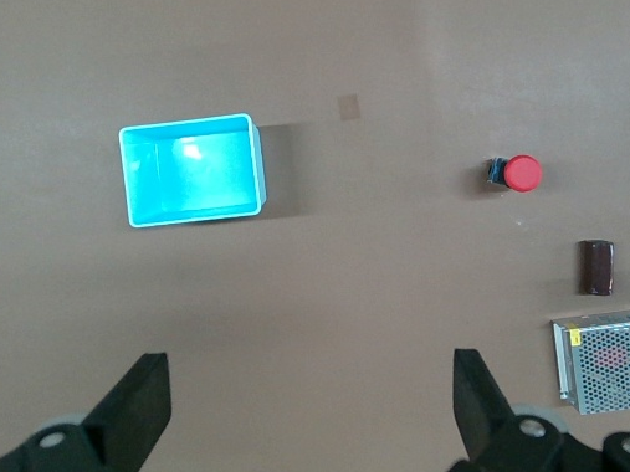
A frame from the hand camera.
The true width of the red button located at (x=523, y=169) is 0.04 m.
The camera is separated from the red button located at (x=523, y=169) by 0.50 m.
